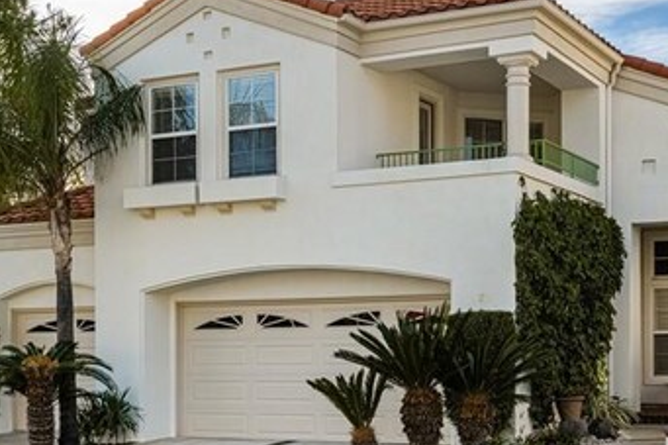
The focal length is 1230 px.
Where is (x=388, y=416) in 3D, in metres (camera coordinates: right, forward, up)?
(0.82, 18.26, -2.88)

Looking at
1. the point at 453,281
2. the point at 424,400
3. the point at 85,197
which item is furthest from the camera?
the point at 85,197

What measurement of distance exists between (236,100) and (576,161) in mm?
5420

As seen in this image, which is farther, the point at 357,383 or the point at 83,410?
the point at 83,410

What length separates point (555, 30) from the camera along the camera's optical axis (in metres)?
18.1

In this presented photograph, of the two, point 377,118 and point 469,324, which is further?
point 377,118

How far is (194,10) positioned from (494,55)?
189 inches

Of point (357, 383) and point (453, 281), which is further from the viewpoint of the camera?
point (453, 281)

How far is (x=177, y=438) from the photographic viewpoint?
63.8ft

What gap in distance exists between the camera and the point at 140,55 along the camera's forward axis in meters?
19.7

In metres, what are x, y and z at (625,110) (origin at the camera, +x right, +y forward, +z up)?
(4.81, 20.41, 1.84)

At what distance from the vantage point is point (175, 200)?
18965mm

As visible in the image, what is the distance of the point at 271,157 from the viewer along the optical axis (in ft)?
61.5

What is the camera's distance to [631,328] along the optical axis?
19.9 metres

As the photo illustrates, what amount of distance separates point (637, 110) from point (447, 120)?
10.3 ft

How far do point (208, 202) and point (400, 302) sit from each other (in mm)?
3297

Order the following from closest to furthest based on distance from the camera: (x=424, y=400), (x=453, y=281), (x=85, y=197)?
(x=424, y=400), (x=453, y=281), (x=85, y=197)

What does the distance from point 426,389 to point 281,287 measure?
541cm

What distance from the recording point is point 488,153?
19005mm

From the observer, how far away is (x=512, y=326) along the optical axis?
631 inches

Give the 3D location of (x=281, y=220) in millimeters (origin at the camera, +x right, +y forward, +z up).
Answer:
(-790, 18473, 28)

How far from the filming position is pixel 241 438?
19.2m

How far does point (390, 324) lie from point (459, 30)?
4.39 metres
